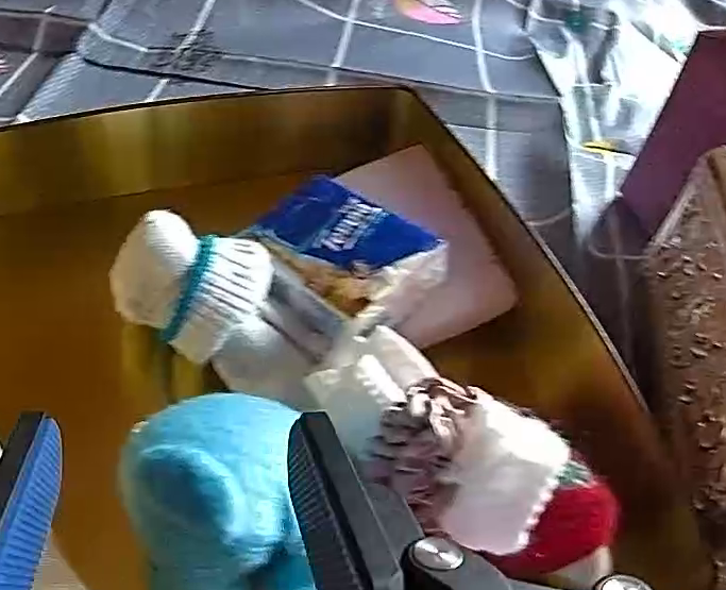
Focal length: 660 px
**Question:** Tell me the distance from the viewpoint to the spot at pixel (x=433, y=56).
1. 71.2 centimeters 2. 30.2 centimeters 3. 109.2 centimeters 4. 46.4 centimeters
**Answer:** 4.

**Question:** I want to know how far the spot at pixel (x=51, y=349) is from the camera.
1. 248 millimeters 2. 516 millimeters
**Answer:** 1.

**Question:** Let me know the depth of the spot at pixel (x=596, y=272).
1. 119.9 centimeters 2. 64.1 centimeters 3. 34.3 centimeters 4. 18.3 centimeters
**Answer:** 3.

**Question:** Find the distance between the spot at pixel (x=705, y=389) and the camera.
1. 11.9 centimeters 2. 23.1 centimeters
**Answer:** 2.

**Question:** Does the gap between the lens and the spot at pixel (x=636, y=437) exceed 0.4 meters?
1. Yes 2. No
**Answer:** 2.

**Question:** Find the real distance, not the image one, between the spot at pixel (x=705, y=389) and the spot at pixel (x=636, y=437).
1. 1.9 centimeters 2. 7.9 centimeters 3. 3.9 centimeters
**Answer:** 3.

